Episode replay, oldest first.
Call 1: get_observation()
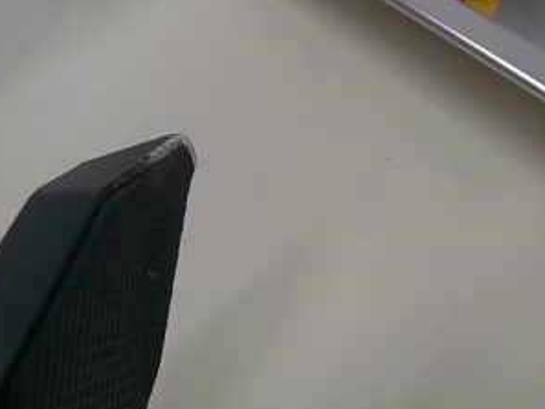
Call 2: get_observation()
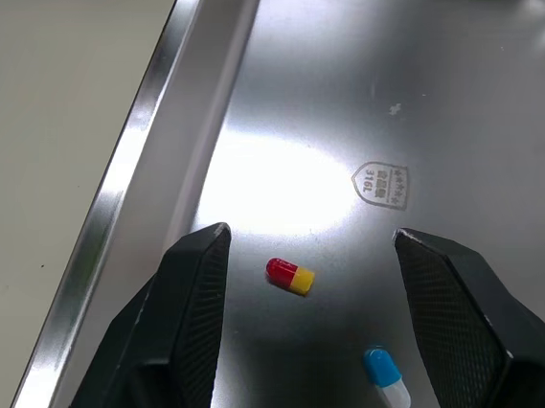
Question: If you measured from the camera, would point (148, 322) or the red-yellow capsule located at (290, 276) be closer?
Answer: Point (148, 322)

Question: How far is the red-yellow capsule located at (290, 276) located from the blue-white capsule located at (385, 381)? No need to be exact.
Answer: About 5 centimeters

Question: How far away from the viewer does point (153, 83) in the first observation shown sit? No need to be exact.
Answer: About 22 centimeters

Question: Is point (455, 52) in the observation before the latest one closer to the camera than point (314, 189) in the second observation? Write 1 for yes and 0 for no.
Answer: 0

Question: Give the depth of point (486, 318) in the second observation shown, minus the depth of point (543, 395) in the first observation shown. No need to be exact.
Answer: -8 centimeters

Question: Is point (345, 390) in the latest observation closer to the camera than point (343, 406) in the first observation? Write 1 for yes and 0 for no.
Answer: 1

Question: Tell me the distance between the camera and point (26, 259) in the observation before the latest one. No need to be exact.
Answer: About 7 centimeters

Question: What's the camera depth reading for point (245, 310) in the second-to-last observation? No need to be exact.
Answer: About 16 centimeters

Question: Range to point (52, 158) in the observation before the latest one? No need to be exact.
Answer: About 21 centimeters

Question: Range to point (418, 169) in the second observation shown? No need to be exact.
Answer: About 16 centimeters

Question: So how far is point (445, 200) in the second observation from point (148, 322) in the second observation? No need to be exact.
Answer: About 13 centimeters

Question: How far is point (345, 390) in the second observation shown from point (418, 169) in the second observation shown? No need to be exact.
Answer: About 9 centimeters

